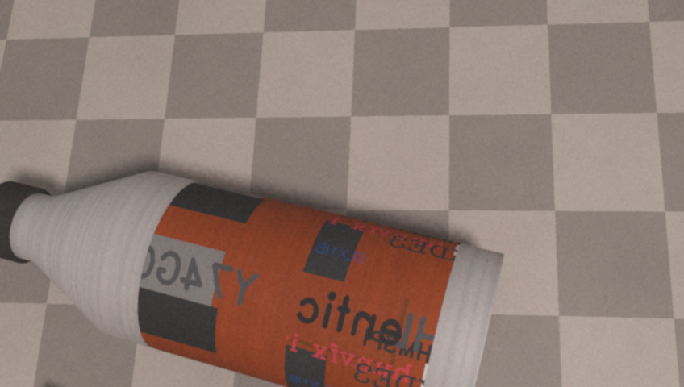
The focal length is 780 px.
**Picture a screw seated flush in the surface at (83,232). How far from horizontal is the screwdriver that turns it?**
64°

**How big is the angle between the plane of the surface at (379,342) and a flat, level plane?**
19°

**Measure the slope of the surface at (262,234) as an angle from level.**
23°

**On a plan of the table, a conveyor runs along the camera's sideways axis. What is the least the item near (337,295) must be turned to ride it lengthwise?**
16°

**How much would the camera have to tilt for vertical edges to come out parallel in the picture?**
71°

